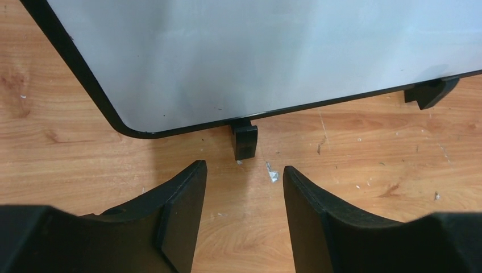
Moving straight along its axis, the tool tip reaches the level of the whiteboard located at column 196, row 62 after 0.005 metres.
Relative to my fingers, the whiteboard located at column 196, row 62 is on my left.
